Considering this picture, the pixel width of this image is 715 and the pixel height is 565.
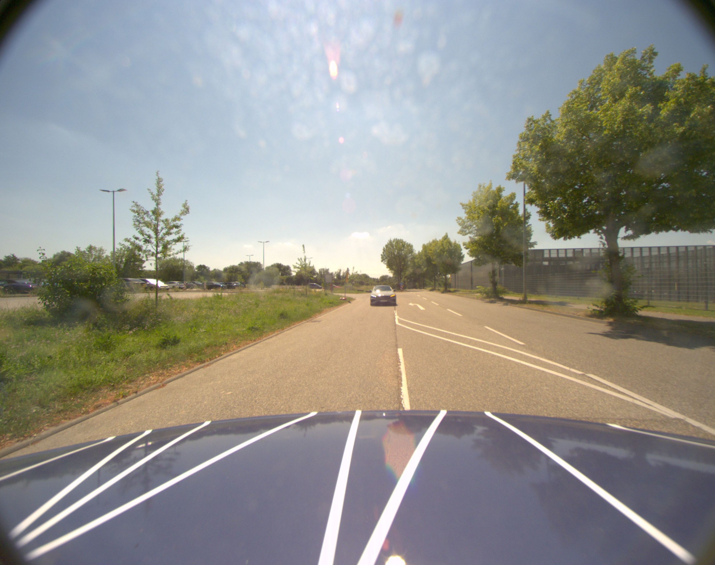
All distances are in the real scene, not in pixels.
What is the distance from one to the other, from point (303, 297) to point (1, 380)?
57.7 feet

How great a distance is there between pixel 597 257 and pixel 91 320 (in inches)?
621

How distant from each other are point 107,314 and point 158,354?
2915 millimetres

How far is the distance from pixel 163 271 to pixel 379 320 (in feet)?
260

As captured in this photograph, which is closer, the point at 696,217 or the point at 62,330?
the point at 62,330

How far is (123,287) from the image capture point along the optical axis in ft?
24.5

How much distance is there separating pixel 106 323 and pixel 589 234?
55.4 ft

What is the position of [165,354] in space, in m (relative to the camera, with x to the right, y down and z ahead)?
(-4.24, 1.50, 5.50)

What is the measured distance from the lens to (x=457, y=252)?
35403 mm

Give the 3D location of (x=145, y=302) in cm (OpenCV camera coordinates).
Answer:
(-747, 60, 880)

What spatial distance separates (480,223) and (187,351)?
18.7 m

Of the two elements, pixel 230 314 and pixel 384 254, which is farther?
pixel 384 254

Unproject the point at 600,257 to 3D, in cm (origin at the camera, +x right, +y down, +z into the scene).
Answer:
(867, -99, 901)

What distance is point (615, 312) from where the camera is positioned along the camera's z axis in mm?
8807

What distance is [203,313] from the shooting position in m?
9.16

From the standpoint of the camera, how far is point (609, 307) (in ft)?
29.0

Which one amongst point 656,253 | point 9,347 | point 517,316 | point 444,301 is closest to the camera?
point 9,347

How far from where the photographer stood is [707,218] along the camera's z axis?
661cm

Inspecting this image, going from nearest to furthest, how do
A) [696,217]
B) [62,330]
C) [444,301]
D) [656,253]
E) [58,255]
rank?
[62,330] → [696,217] → [444,301] → [656,253] → [58,255]

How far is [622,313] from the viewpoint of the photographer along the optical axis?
28.0ft

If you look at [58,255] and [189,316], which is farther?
[58,255]

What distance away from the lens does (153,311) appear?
802 centimetres

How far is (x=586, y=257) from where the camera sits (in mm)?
42488
